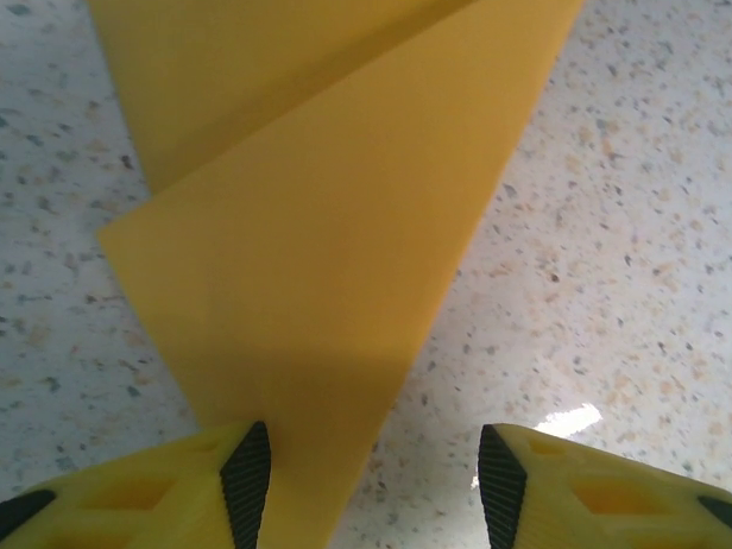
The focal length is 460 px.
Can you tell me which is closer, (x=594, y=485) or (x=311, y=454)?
(x=594, y=485)

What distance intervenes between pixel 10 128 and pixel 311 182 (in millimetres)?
69

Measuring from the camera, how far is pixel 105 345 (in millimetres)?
105

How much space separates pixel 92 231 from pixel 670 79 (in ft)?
0.517

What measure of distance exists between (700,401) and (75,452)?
0.158 meters

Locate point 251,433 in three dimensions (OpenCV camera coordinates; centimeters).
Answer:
(-2.1, 2.9, 8.3)

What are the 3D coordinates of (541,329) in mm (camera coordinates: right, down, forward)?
(45, 14, 119)

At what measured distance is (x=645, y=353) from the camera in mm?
123

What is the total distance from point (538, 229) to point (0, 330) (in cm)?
13.0

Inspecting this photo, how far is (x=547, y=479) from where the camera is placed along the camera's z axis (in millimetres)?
66

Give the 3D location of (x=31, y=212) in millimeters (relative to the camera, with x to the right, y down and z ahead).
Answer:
(-76, -14, 104)

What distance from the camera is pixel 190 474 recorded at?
0.069m

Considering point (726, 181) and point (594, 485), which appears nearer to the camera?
point (594, 485)

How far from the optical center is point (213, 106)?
4.34 inches

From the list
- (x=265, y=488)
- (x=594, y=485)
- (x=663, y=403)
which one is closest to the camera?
(x=594, y=485)

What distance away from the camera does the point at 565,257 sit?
0.121 m

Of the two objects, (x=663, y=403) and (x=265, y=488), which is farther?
(x=663, y=403)

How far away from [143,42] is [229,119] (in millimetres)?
27

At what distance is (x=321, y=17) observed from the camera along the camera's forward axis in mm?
115

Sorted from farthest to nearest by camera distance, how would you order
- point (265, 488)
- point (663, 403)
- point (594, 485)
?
point (663, 403), point (265, 488), point (594, 485)

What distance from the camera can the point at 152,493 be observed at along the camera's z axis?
0.230 feet

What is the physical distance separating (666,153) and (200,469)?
139mm

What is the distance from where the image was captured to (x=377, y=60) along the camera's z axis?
11.3 centimetres
